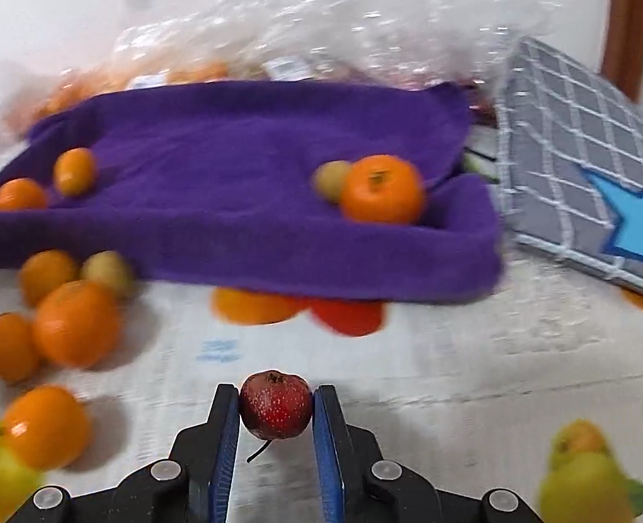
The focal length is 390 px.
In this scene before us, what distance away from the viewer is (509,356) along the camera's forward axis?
0.16 metres

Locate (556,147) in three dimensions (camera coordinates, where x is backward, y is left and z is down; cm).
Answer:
(-27.1, -19.7, -9.8)

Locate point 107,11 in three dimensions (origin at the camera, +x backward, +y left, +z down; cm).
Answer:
(-38.3, 27.0, -34.7)

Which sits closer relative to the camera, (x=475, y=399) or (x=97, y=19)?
(x=475, y=399)

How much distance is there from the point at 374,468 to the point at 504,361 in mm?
111

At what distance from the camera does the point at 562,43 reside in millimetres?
388

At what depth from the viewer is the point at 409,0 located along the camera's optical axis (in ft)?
1.01

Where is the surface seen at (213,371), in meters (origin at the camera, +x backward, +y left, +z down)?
(-0.152, 0.044, 0.045)

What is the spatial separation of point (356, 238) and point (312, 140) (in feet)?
0.52

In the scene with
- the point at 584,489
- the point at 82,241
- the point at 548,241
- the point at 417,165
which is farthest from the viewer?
the point at 417,165

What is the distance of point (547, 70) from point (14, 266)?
19.39 inches

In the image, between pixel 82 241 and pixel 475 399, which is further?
pixel 82 241

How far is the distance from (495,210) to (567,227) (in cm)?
6.2

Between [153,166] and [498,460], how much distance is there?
11.12 inches

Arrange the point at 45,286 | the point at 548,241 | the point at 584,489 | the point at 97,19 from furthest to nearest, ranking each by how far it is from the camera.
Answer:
the point at 97,19, the point at 548,241, the point at 45,286, the point at 584,489

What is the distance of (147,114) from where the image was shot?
1.060ft

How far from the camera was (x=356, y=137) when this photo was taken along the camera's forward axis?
0.30m

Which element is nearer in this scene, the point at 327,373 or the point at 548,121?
the point at 327,373

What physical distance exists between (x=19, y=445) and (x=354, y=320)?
0.495 ft

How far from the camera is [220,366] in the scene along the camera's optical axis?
6.04 inches

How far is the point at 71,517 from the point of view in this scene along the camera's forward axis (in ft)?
0.17

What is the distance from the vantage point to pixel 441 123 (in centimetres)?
26.4

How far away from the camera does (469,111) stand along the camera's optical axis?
0.30 metres
